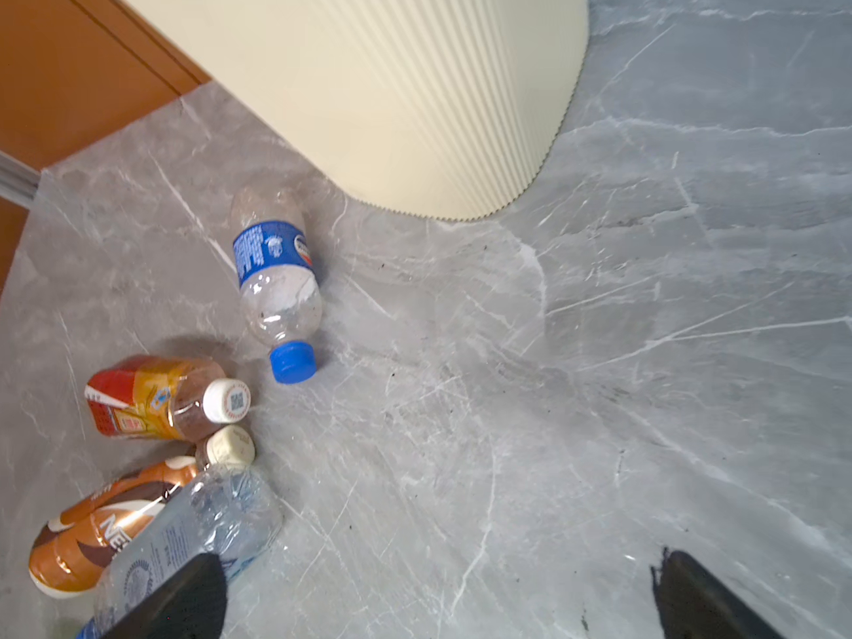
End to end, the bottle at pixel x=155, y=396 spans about 13.0 cm.
